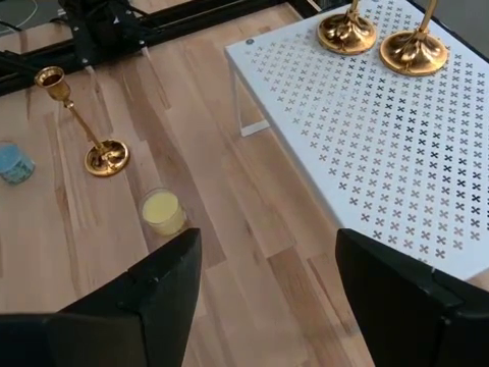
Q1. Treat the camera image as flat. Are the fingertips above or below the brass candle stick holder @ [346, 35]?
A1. The fingertips appear below the brass candle stick holder @ [346, 35] in the camera image.

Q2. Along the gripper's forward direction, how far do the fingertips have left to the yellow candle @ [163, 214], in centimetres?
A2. About 26.8 cm.

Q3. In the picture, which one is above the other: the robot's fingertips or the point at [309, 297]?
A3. In the picture, the robot's fingertips are above the point at [309, 297].

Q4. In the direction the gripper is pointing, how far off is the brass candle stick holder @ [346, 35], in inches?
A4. It's 11.6 in.

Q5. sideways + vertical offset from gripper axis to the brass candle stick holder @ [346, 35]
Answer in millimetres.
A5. It's 103 mm right and 83 mm up in the gripper's frame.

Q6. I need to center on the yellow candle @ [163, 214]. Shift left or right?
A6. Left, judging by the image.

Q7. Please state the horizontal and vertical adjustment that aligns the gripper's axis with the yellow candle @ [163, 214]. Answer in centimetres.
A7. To center the yellow candle @ [163, 214] on the tool axis, the gripper moves 10.7 cm left and 11.9 cm down.

